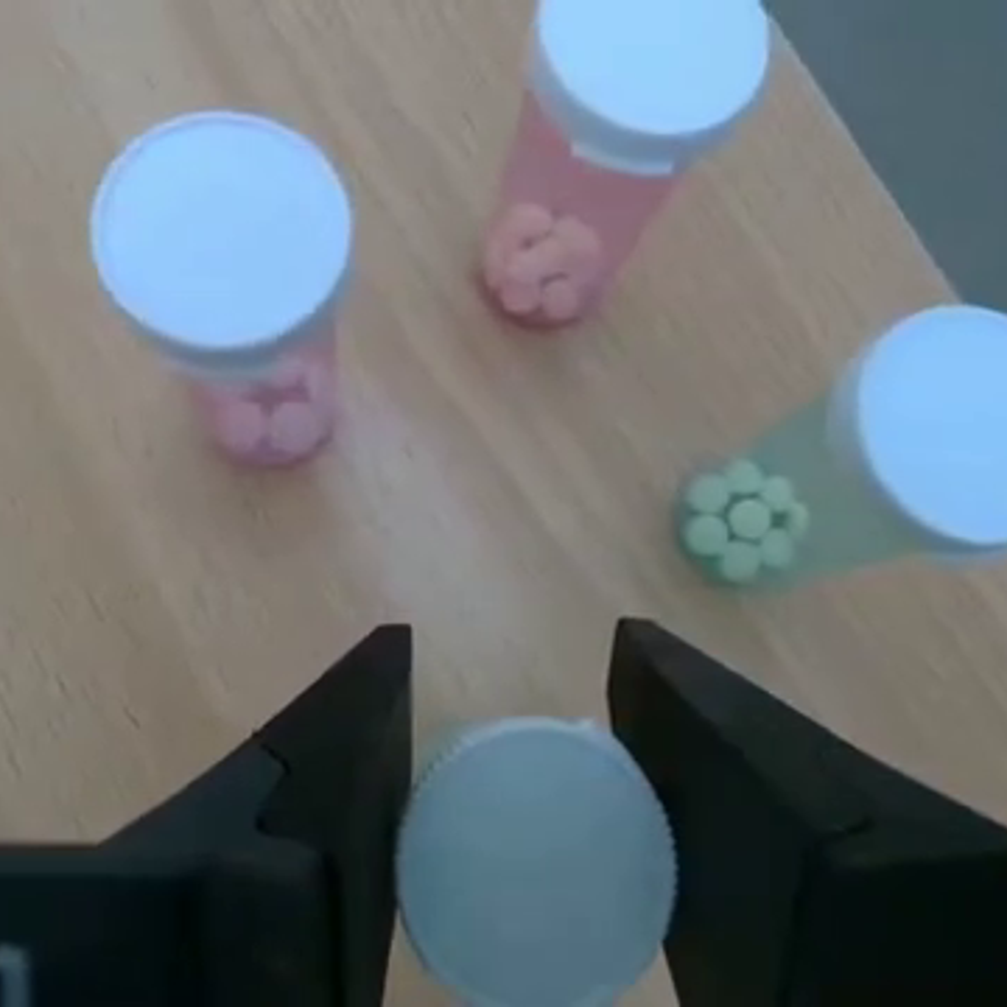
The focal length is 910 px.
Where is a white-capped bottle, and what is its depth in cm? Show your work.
Position in the image: (532, 862)
Endpoints: (398, 861), (678, 861)
Size in pixels = 678 - 398 = 280 px
Physical size ≈ 2.5 cm
Depth = focal length · physical size / size in pixels = 910 · 2.5 / 280 = 8.1 cm
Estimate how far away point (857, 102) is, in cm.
129.1
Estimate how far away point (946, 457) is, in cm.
9.3
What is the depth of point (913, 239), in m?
0.166
